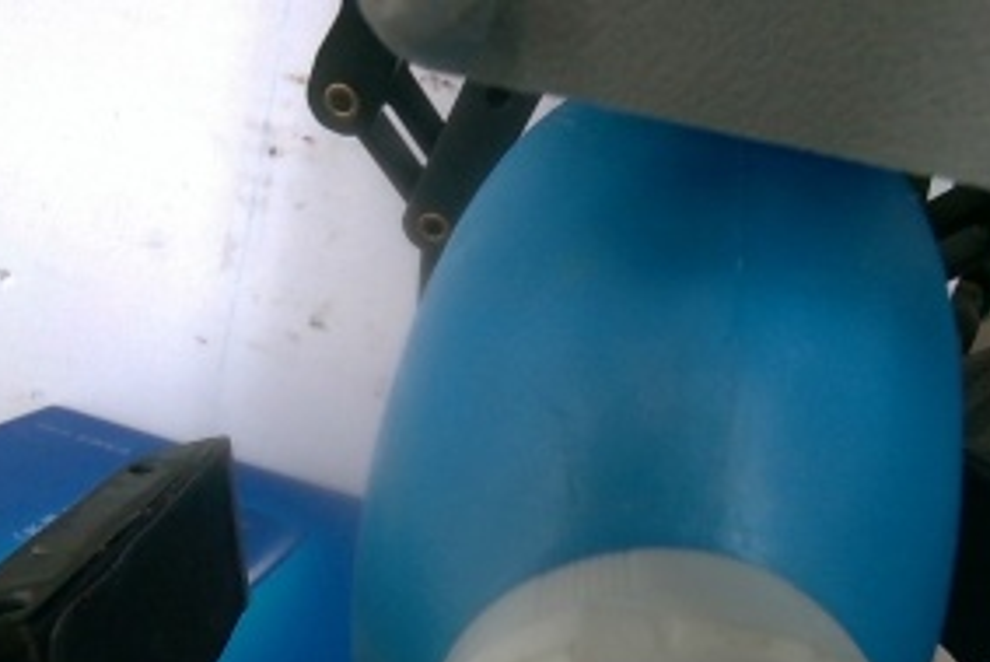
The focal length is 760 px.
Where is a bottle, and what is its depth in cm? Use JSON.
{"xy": [662, 516], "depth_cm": 6.8}
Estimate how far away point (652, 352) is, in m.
0.070
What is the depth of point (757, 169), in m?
0.075
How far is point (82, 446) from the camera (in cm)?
34.6
